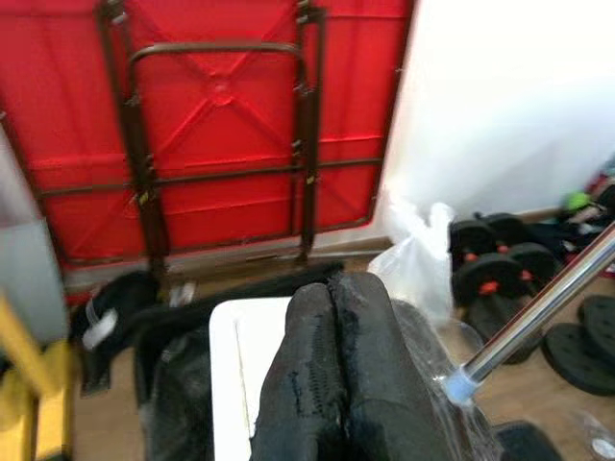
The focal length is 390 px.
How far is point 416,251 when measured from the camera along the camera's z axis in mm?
1112

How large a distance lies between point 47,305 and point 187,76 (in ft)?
1.782

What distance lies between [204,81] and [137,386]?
1.953 feet

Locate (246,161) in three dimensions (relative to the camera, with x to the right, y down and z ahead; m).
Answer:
(-0.158, -0.172, 0.933)

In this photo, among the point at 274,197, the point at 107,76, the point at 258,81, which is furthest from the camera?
the point at 274,197

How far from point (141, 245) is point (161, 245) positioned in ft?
0.224

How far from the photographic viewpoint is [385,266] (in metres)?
1.135

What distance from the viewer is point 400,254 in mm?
1125

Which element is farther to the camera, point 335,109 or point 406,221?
point 406,221

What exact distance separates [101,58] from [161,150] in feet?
0.673

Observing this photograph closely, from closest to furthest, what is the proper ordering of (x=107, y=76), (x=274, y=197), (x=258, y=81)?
(x=107, y=76) → (x=258, y=81) → (x=274, y=197)

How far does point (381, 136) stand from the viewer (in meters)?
1.018

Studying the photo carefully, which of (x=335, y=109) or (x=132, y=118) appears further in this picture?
(x=335, y=109)

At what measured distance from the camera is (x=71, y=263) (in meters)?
0.935

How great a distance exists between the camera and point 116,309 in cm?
101.2

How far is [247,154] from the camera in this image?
36.32 inches

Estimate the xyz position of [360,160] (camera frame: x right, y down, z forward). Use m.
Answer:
(0.126, -0.193, 1.038)

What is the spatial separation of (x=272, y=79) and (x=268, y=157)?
0.596ft

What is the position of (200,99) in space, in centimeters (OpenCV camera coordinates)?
(-23.6, -28.2, 81.8)

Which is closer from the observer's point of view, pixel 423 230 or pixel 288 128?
pixel 288 128

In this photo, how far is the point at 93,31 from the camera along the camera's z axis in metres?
0.693

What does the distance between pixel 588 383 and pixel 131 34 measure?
4.275ft

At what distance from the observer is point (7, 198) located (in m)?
0.870
